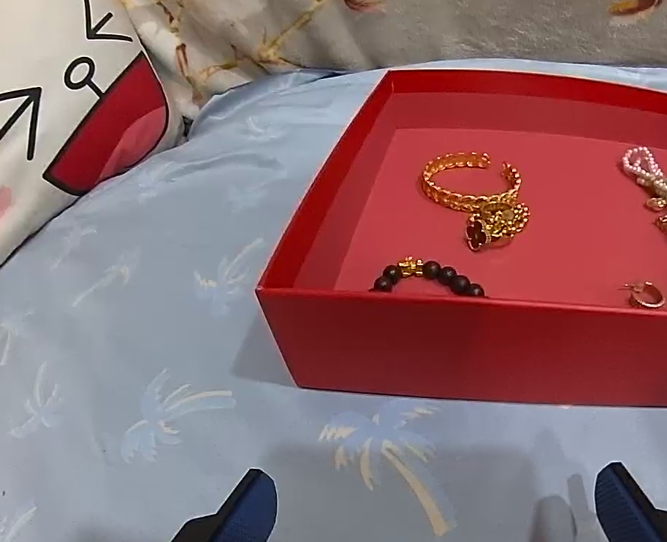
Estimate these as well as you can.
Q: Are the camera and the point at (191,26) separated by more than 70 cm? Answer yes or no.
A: No
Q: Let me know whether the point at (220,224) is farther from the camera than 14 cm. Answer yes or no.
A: Yes
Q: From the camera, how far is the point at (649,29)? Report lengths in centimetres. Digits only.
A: 30.7
